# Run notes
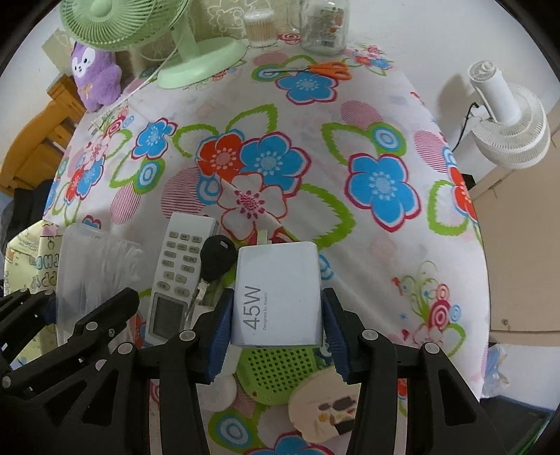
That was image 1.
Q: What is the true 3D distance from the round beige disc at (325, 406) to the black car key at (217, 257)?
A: Around 15.0 cm, point to point.
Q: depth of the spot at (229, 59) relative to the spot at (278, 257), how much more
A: Roughly 14.8 cm.
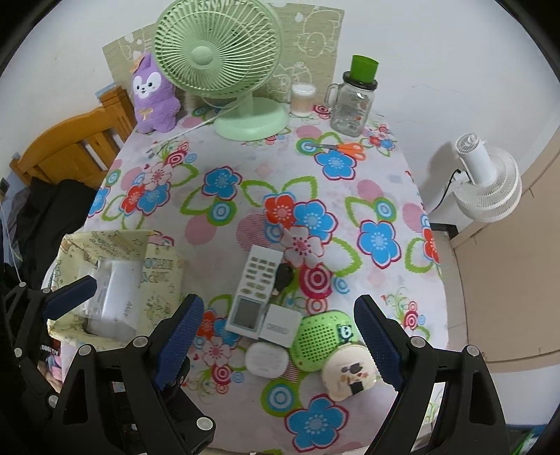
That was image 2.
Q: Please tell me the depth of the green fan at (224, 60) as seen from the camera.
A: About 22.2 cm.
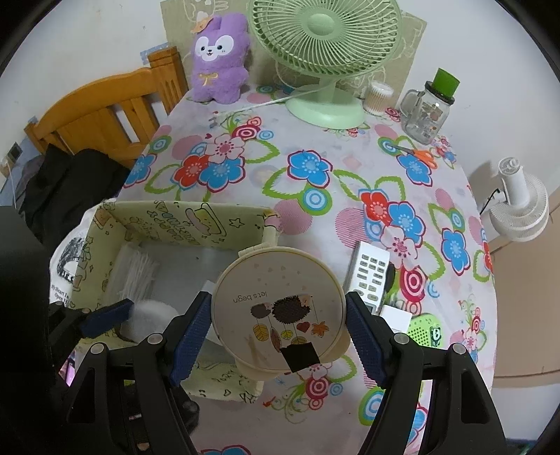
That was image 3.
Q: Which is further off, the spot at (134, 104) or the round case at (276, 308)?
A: The farther one is the spot at (134, 104).
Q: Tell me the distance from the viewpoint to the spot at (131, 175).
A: The camera is 31.8 cm from the spot at (131, 175).
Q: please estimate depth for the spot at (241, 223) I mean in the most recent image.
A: Looks like 19.1 cm.
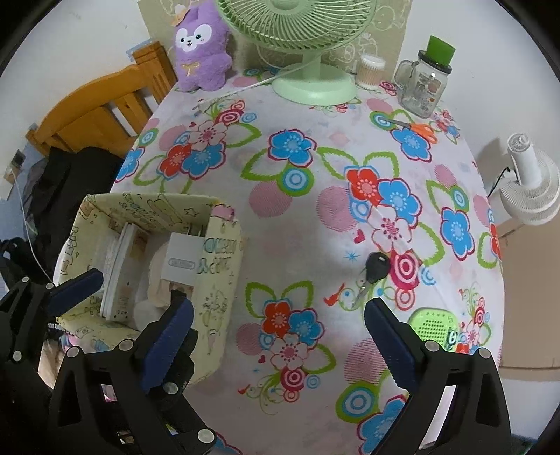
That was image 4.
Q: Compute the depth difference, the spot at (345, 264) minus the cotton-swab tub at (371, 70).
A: I'd say -7.2 cm.
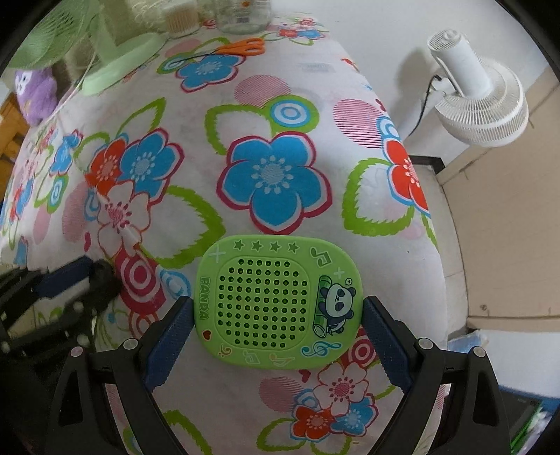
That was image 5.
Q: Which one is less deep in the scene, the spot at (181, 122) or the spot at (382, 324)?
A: The spot at (382, 324) is in front.
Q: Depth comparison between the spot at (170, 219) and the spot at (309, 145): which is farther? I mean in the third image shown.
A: It's the spot at (309, 145).
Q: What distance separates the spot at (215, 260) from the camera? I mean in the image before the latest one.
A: 16.0 cm.
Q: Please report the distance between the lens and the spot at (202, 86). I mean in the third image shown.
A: Around 36.3 cm.
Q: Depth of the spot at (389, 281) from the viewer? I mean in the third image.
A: It's about 24.0 cm away.
